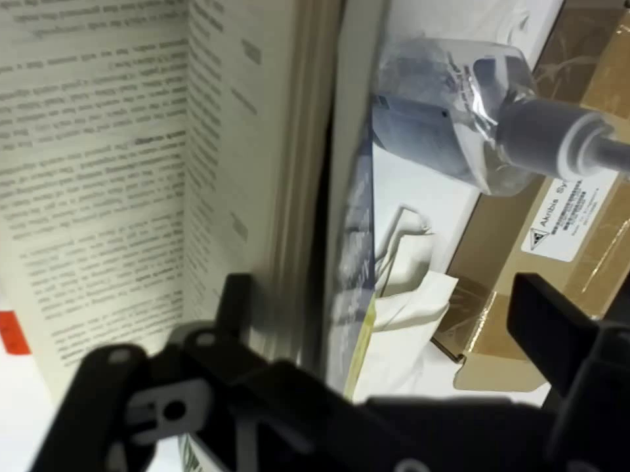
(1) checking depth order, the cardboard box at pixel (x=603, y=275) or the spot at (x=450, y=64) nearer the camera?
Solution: spot at (x=450, y=64)
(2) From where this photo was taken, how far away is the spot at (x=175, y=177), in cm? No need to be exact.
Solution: 22
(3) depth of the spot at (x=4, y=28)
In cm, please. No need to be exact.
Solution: 17
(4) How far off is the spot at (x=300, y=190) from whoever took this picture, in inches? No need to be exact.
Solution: 5
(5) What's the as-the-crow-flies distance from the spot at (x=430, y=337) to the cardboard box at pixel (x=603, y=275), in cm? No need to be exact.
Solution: 15
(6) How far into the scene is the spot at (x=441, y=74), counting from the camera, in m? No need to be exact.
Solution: 0.22
